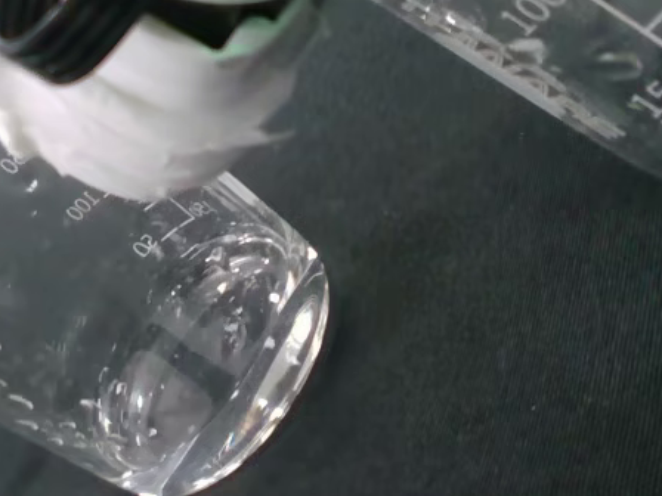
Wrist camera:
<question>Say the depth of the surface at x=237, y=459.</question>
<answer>Roughly 16.8 centimeters.</answer>
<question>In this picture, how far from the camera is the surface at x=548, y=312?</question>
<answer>Roughly 13.9 centimeters.</answer>
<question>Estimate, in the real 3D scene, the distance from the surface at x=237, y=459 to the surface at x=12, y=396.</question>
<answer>Roughly 4.2 centimeters.</answer>
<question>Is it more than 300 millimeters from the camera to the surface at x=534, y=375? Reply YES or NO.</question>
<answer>NO.</answer>
